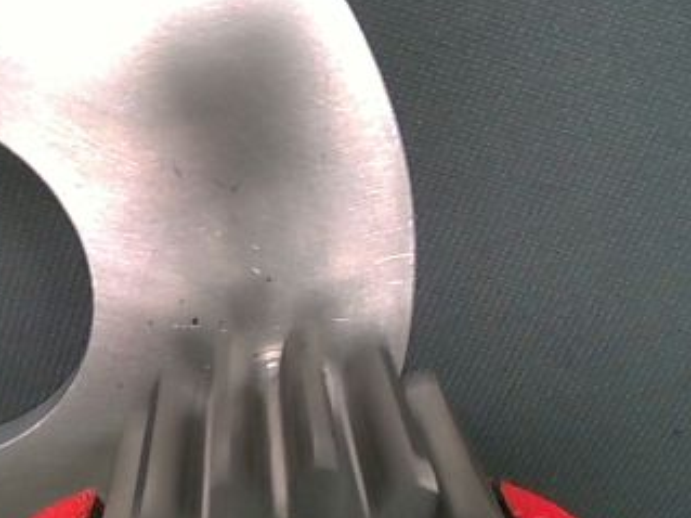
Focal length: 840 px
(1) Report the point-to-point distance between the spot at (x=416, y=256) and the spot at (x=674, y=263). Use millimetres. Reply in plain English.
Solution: About 37 millimetres, straight-line.
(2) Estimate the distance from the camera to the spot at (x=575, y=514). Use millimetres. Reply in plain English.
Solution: Approximately 135 millimetres.
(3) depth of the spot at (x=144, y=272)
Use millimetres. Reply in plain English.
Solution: 105 millimetres, roughly.
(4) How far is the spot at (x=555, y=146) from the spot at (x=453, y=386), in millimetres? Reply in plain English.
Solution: I'd say 36 millimetres.
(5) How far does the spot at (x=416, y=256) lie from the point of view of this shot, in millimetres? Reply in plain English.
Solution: I'd say 117 millimetres.
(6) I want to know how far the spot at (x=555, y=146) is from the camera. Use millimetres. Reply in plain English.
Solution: 116 millimetres, roughly.
